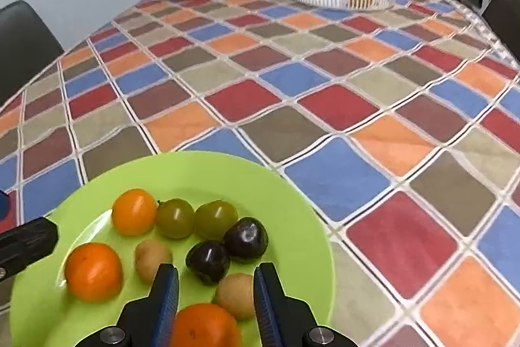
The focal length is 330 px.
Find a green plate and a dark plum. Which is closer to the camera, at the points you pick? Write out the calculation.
Green plate: pixel (297, 211), depth ≈ 21.5 cm
Dark plum: pixel (207, 262), depth ≈ 18.9 cm
Depths: 18.9 < 21.5
Answer: dark plum
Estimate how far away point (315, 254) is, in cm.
19.0
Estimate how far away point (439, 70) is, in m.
0.353
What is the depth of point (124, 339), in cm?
7.5
